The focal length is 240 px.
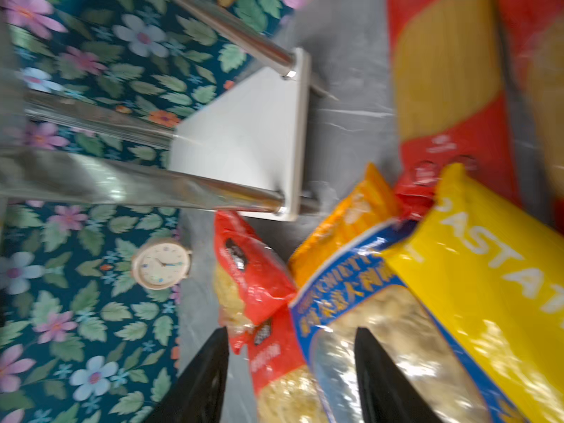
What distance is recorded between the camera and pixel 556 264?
0.415 feet

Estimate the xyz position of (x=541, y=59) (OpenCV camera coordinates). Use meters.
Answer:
(0.172, -0.095, 0.148)

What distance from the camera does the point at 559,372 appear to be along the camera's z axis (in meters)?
0.124

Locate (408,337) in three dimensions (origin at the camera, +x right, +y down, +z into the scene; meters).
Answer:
(0.103, 0.096, 0.192)

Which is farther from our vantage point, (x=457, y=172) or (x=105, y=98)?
(x=105, y=98)

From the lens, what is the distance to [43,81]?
0.552 m

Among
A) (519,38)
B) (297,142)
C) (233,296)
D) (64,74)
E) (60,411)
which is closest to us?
(519,38)

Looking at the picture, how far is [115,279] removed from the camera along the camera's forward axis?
685 mm

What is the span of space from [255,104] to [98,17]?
0.352 meters

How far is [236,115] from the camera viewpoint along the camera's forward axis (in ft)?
1.253

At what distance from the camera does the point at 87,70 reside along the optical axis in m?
0.532

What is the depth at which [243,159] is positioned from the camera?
0.354 metres

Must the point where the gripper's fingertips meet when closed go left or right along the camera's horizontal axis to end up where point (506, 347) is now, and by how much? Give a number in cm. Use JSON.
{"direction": "right", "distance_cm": 13.2}

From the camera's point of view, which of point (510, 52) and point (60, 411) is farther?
point (60, 411)

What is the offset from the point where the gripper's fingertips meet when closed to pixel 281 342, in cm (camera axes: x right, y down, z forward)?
(-0.1, 10.2, 19.7)

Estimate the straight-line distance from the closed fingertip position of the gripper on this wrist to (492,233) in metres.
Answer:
0.144

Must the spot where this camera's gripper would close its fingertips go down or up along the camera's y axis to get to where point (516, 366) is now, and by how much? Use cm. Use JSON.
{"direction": "down", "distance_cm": 3.8}

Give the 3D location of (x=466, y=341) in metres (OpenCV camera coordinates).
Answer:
(0.123, 0.081, 0.156)

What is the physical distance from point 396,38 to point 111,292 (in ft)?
2.698

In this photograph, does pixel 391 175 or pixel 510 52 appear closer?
pixel 510 52

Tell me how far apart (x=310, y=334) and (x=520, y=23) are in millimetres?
294

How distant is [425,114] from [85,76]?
2.306ft

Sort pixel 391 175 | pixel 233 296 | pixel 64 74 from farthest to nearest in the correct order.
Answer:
pixel 64 74
pixel 233 296
pixel 391 175

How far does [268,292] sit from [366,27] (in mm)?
330

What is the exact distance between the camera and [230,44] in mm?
484

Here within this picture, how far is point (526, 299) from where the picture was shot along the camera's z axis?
13.3cm

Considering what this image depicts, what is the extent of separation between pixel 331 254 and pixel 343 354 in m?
0.086
